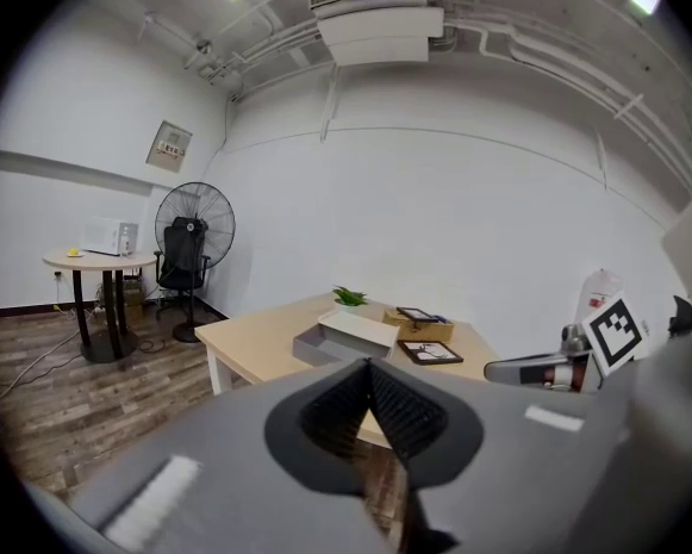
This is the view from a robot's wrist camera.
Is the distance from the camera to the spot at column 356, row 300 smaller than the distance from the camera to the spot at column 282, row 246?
Yes
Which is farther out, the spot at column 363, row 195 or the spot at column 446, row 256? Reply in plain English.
Of the spot at column 363, row 195 and the spot at column 446, row 256, the more remote from the camera is the spot at column 363, row 195.
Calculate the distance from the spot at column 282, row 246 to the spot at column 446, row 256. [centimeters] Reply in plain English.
distance from the spot at column 282, row 246 to the spot at column 446, row 256 is roughly 133.8 centimetres
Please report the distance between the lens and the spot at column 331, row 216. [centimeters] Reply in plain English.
The distance between the camera and the spot at column 331, row 216 comes out to 137.9 centimetres.
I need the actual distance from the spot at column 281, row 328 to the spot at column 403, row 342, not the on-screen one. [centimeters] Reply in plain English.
The distance of the spot at column 281, row 328 from the spot at column 403, row 342 is about 44.1 centimetres.
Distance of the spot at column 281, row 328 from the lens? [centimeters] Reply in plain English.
Looking through the camera, the spot at column 281, row 328 is about 59.8 centimetres away.
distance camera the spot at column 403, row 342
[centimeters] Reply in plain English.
The spot at column 403, row 342 lies at roughly 62.9 centimetres from the camera.
